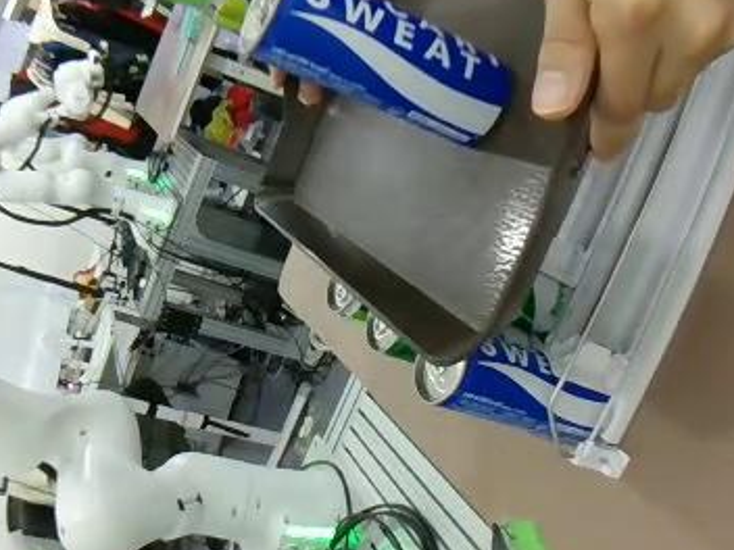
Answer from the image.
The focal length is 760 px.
Operator: What's the distance from my viewpoint to point [376, 521]? Give it in cm.
Robot: approx. 94.3 cm
Operator: What's the distance from my viewpoint to point [710, 305]? Give it in cm.
Robot: approx. 46.2 cm
Operator: What's the distance from my viewpoint to point [90, 298]? Give it in cm.
Robot: approx. 286.8 cm
Operator: What's the distance from my viewpoint to point [249, 117]? Give it in cm.
Robot: approx. 454.9 cm
Operator: What's the distance from my viewpoint to point [680, 113]? Give it in cm.
Robot: approx. 52.3 cm
Operator: What's the distance from my viewpoint to point [11, 340]? Give it in cm.
Robot: approx. 288.9 cm
Operator: how far away is point [401, 478] from the camera in this shot
Give it in cm.
Robot: approx. 94.6 cm
